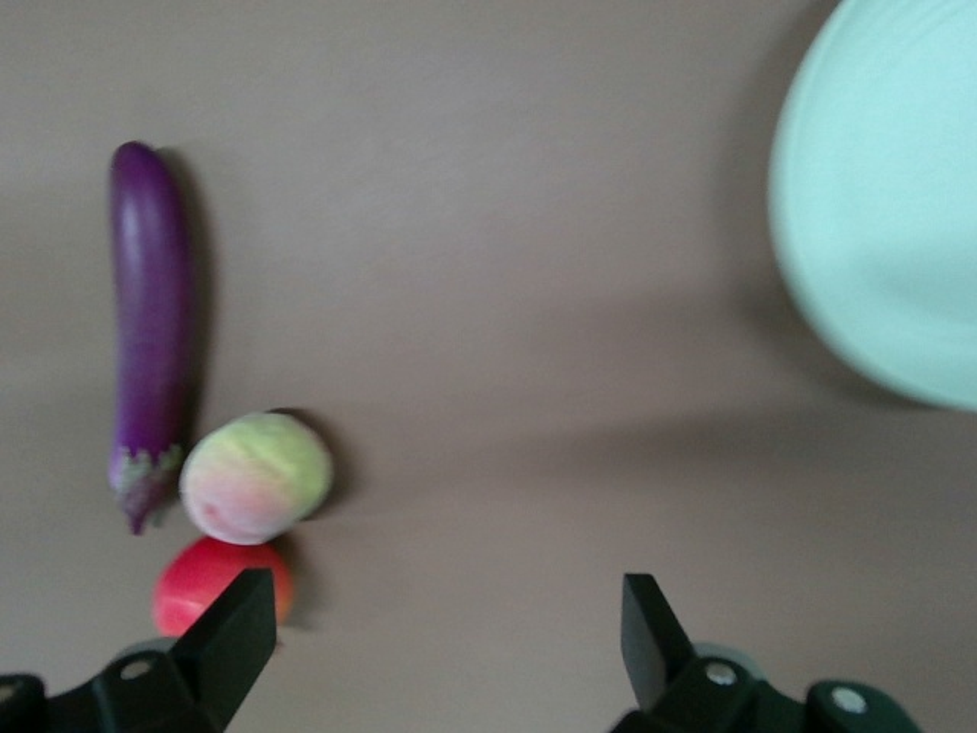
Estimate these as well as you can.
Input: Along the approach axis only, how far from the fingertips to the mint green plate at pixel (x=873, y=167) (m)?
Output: 0.127m.
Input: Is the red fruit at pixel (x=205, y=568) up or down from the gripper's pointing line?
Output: Down.
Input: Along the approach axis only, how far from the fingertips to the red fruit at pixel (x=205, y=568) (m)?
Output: 0.184m.
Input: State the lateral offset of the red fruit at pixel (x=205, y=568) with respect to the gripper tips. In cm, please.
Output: Left: 16.1cm.
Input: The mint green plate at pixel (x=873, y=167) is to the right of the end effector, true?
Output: Yes.
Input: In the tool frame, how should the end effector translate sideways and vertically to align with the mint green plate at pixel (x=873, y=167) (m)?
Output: Right: 0.192m / up: 0.141m.
